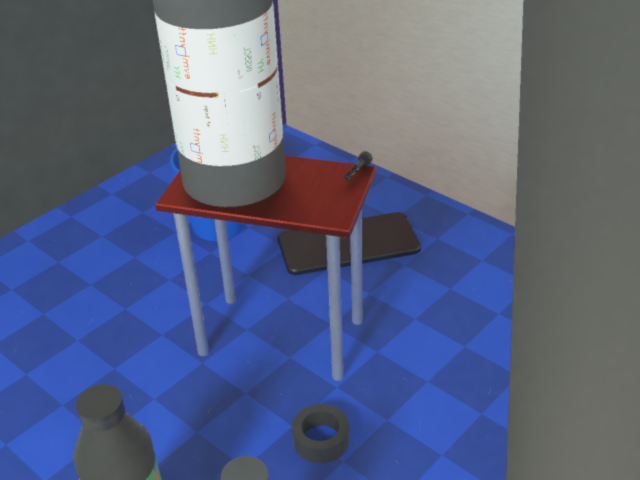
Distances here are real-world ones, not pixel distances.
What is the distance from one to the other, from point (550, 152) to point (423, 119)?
2.727 meters

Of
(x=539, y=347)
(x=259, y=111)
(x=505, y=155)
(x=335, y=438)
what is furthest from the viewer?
(x=505, y=155)

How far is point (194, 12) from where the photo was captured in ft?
2.018

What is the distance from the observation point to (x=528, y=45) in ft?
0.693

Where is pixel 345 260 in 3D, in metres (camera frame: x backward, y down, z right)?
(-0.925, 0.022, 0.027)

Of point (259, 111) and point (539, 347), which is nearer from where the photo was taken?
point (539, 347)

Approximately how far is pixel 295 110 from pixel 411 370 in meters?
2.247

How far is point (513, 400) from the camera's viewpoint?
0.291m

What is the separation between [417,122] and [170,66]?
89.99 inches

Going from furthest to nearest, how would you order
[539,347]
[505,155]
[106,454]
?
[505,155] > [106,454] > [539,347]

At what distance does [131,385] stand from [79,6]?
58.2 centimetres

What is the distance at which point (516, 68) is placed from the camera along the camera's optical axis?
10.349 feet

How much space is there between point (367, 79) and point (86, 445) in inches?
104.84

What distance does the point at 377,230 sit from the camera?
37.91 inches

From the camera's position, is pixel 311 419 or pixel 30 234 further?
pixel 30 234

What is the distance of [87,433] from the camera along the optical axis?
0.583m

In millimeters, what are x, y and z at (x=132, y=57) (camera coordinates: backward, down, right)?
(-1259, -261, -268)

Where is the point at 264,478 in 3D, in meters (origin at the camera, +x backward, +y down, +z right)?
(-0.557, 0.151, -0.035)

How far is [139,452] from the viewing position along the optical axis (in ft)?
1.958

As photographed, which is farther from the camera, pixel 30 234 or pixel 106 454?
pixel 30 234

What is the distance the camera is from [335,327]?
762 mm

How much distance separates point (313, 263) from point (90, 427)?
15.33 inches

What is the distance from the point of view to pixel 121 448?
0.587 metres
